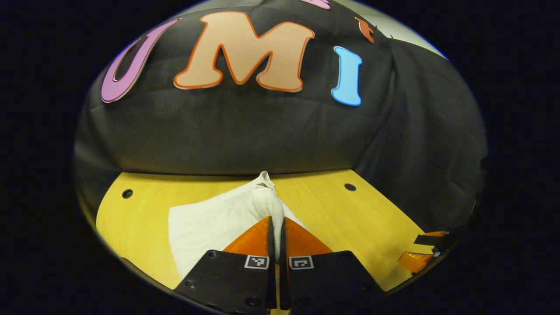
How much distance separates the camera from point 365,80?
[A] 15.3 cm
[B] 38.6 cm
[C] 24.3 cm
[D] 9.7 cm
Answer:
B
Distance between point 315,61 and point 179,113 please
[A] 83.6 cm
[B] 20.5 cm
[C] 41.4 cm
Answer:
C
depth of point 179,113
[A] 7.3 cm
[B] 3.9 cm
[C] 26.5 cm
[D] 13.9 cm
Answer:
C
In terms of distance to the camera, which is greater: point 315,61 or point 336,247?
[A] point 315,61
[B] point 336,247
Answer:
A
